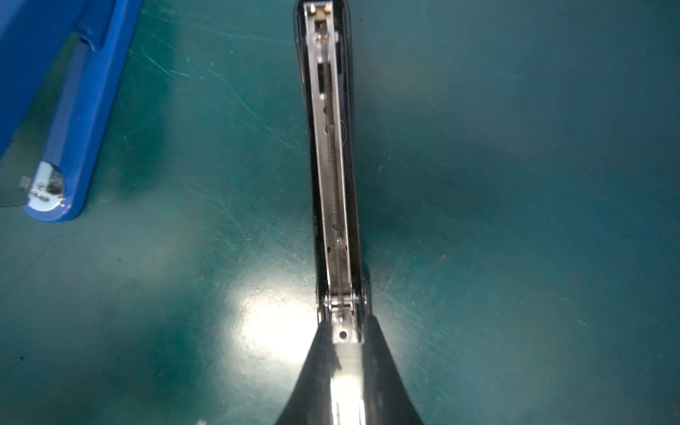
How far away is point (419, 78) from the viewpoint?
135 millimetres

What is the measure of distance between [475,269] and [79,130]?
0.805ft

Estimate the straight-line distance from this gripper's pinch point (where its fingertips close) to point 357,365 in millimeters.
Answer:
59

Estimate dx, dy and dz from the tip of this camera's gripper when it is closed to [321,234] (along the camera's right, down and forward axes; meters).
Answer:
(-0.010, -0.031, 0.031)

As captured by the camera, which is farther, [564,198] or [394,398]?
[564,198]

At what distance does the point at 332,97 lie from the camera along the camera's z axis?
117 millimetres

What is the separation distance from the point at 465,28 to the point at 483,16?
0.037ft

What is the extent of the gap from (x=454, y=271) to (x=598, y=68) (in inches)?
5.14

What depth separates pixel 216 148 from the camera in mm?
144

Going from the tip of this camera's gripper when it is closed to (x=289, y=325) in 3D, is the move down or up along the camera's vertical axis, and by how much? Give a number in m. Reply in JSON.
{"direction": "down", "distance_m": 0.026}

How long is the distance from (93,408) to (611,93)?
0.366 m

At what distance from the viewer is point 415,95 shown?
136 millimetres

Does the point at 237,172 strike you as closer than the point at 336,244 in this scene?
No

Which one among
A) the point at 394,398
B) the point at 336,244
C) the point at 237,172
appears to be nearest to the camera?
the point at 394,398

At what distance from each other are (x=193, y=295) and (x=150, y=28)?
0.154 meters

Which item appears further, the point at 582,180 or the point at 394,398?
the point at 582,180

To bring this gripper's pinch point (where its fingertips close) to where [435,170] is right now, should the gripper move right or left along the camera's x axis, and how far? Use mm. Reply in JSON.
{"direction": "right", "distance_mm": 55}

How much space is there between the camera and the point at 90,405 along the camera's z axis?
0.160m

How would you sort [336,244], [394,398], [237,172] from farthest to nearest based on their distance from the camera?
[237,172] → [336,244] → [394,398]

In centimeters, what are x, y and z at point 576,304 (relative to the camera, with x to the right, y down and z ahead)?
(13.6, 6.0, 13.9)

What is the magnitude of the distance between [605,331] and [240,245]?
8.71 inches

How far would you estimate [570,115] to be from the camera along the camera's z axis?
13.2 cm

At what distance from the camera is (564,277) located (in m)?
0.138

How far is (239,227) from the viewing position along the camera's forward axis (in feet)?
0.481

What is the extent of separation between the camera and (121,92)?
0.145 metres

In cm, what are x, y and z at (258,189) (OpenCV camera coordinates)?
(-5.1, -0.3, 14.4)

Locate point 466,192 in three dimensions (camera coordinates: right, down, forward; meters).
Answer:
(0.072, -0.001, 0.138)
